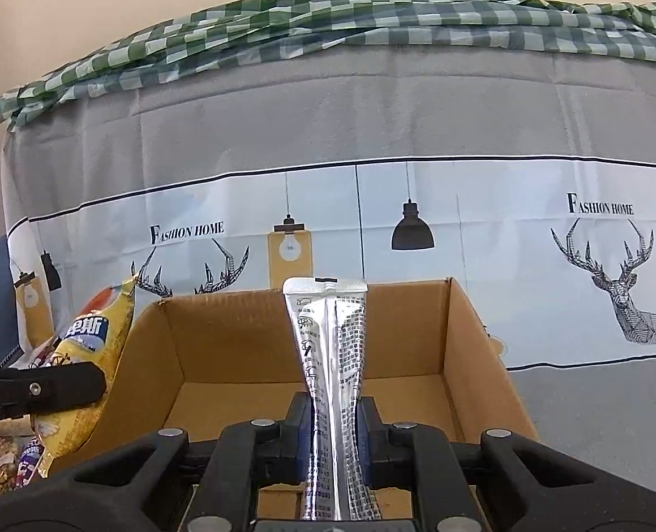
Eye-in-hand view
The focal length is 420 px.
I need to know which is nearer the camera, the point at <509, 269> or the point at <65, 6>. Answer: Looks like the point at <509, 269>.
I need to know which is nearer the camera, the point at <323, 272> or the point at <238, 327>. Answer: Looks like the point at <238, 327>.
I need to know which is nearer the camera, the point at <618, 385> or the point at <516, 249>. Answer: Looks like the point at <618, 385>.
